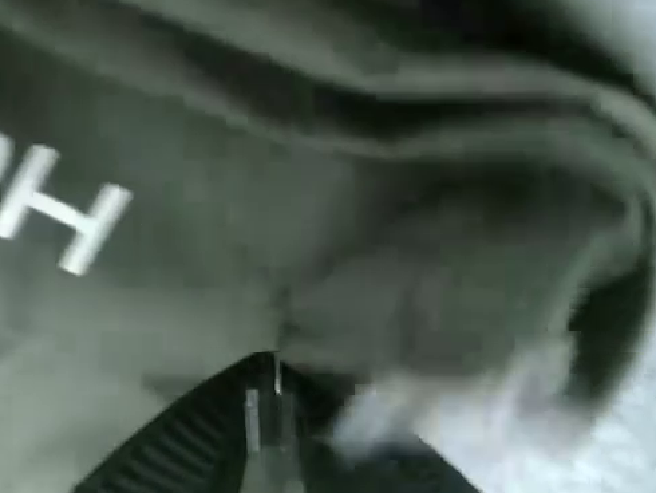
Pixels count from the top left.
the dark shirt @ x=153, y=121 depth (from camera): 0.115 meters
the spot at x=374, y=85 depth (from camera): 0.110 meters
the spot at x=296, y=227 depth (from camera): 0.128 meters
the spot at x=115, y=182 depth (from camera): 0.121 meters
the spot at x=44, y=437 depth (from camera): 0.147 meters
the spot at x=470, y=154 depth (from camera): 0.120 meters
